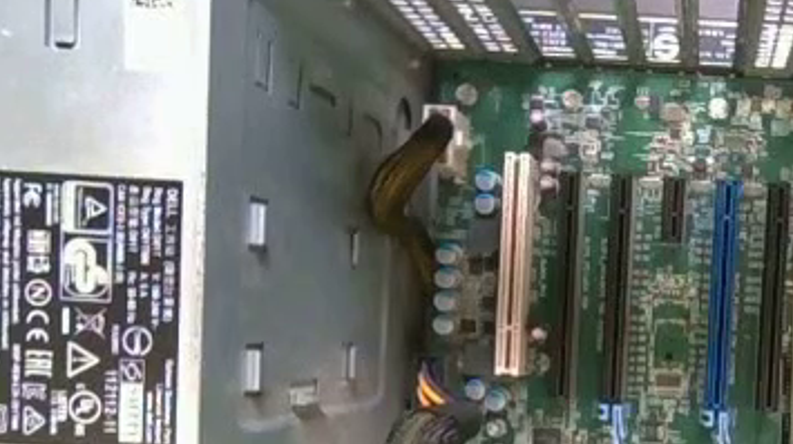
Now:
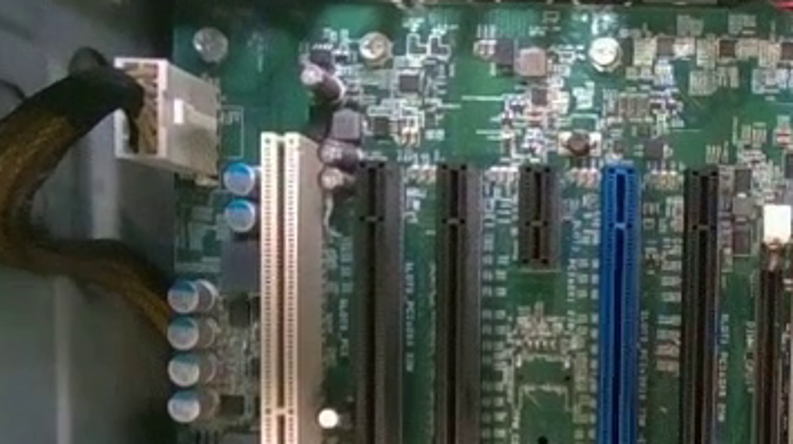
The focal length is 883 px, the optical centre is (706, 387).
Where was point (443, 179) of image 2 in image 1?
[615, 184]
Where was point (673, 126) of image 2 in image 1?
[760, 155]
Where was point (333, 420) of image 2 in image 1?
[541, 334]
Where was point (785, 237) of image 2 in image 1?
out of view
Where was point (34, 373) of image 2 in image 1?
[375, 295]
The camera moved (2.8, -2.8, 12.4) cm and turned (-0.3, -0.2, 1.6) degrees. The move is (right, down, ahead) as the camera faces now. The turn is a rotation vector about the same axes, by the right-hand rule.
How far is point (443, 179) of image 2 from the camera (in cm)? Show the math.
In image 1: (615, 184)
Lens distortion: small
Without the rotation = (615, 184) rotated by (0.3, 0.2, -1.6) degrees = (612, 182)
Shift in x = 612 - 443 = 169 px
Pixels from centre = 612 - 706 = -94 px
Depth = (focal length × move right - pixels from centre × move ahead) / shift = (883 × 2.8 - (-94) × 12.4) / 169 = (2472.4 - (-1165.6)) / 169 = 3638 / 169 = 21.5 cm
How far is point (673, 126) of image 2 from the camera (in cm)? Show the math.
In image 1: (760, 155)
Lens distortion: small
Without the rotation = (760, 155) rotated by (0.3, 0.2, -1.6) degrees = (757, 149)
Shift in x = 757 - 673 = 84 px
Pixels from centre = 757 - 706 = 51 px
Depth = (focal length × move right - pixels from centre × move ahead) / shift = (883 × 2.8 - 51 × 12.4) / 84 = (2472.4 - 632.4) / 84 = 1840 / 84 = 21.9 cm
